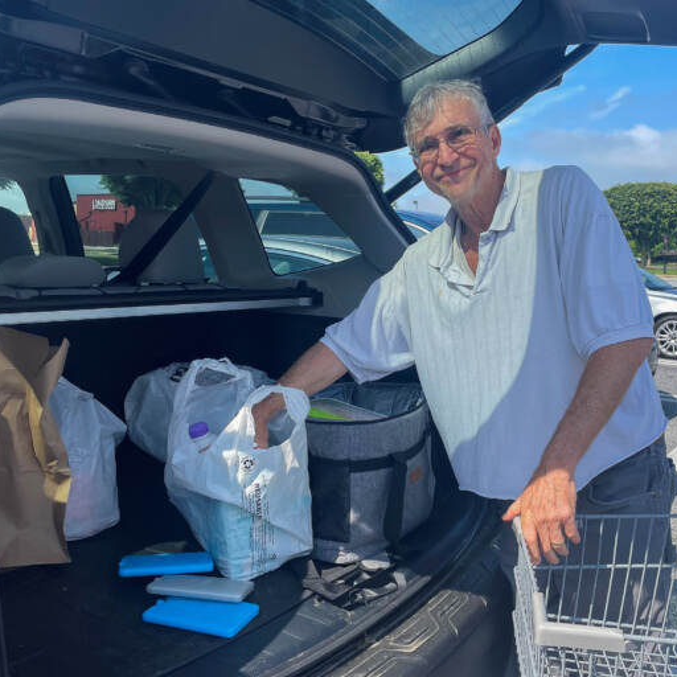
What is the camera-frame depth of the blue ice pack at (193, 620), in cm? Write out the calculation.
Opposite edges: (141, 614), (252, 621)
Physical size across the line of sight ≈ 26.9 cm
Apparent size = sqrt((252 - 141)^2 + (621 - 614)^2) = 111 px
Focal length ≈ 650 px
Distance from the camera = focal length * physical size / apparent size = 650 * 26.9 / 111 = 157.5 cm
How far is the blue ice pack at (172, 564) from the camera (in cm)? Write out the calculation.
Opposite edges: (118, 567), (213, 563)
Physical size across the line of sight ≈ 27.2 cm
Apparent size = sqrt((213 - 118)^2 + (567 - 563)^2) = 95 px
Distance from the camera = focal length * physical size / apparent size = 650 * 27.2 / 95 = 186.1 cm
